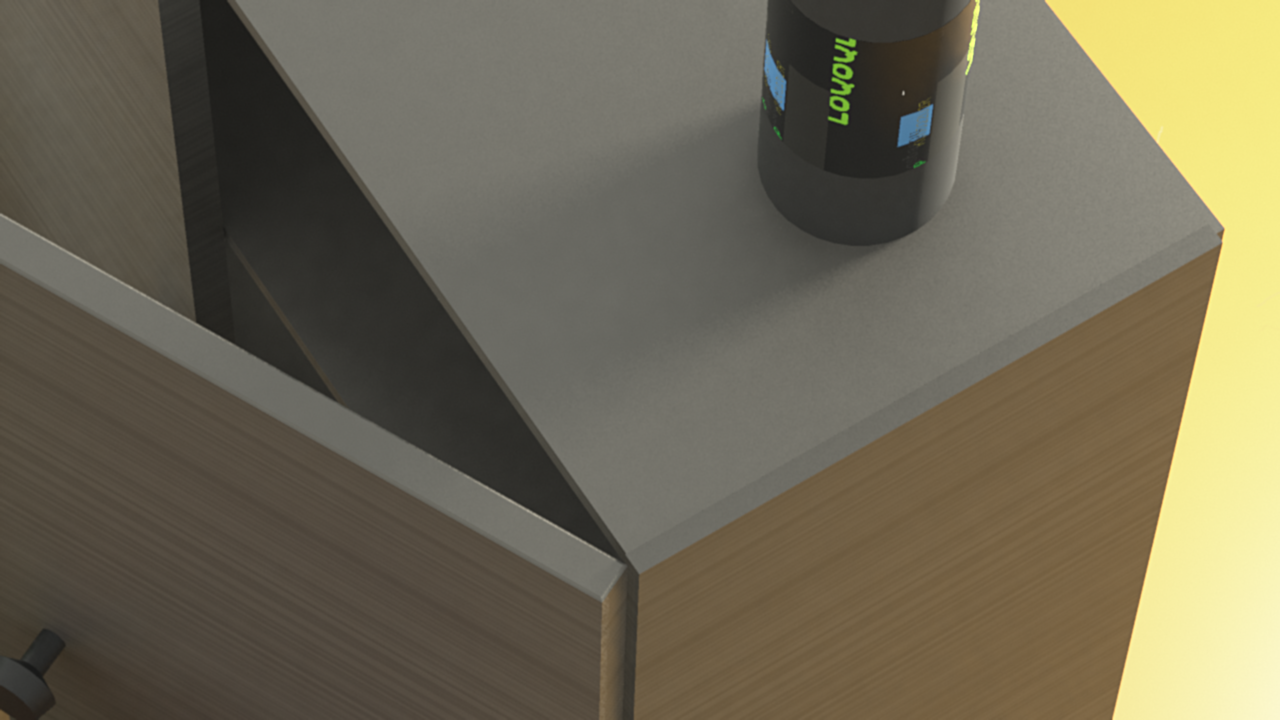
**what is distance of the surface at (299, 556) to the camera
A. 162 cm
B. 678 cm
C. 331 cm
D. 1387 cm**
A. 162 cm

**Measure the straight-line distance from the surface at (565, 508) to the surface at (27, 143).
A. 15 cm
B. 30 cm
C. 21 cm
D. 43 cm**
B. 30 cm

**Find the real distance, not the image one, between the surface at (429, 542) and the surface at (299, 556).
A. 5 cm
B. 8 cm
C. 22 cm
D. 13 cm**
B. 8 cm

**Of the surface at (429, 542) and the surface at (27, 143), which sits deeper in the scene?
A. the surface at (27, 143)
B. the surface at (429, 542)**
A. the surface at (27, 143)

**Can you tell how far the surface at (565, 508) is from the camera?
A. 114 cm
B. 76 cm
C. 261 cm
D. 173 cm**
D. 173 cm

**So how far away from us is the surface at (118, 172) in this picture?
A. 181 cm
B. 85 cm
C. 19 cm
D. 40 cm**
A. 181 cm

**Give me the range from the camera to the surface at (1143, 117).
A. 487 cm
B. 222 cm**
B. 222 cm

**What's the camera depth reading for the surface at (429, 644)?
A. 44 cm
B. 68 cm
C. 105 cm
D. 162 cm**
D. 162 cm

